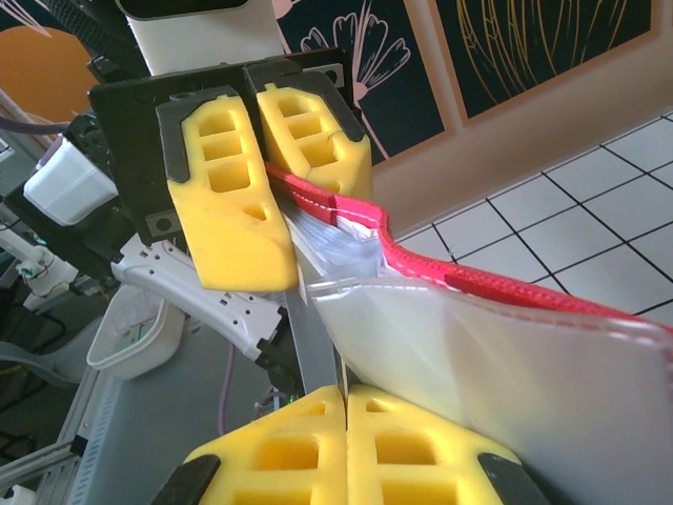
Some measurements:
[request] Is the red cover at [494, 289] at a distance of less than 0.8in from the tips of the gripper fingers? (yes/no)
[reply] No.
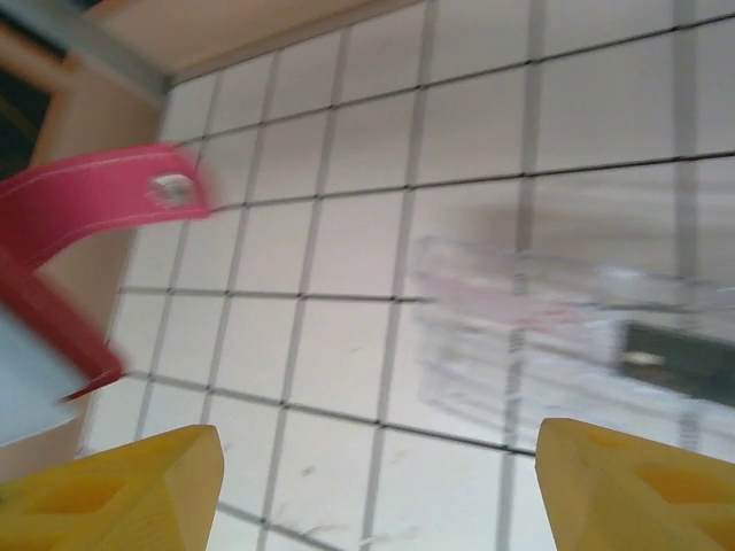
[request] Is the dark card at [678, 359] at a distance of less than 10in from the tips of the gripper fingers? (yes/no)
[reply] Yes.
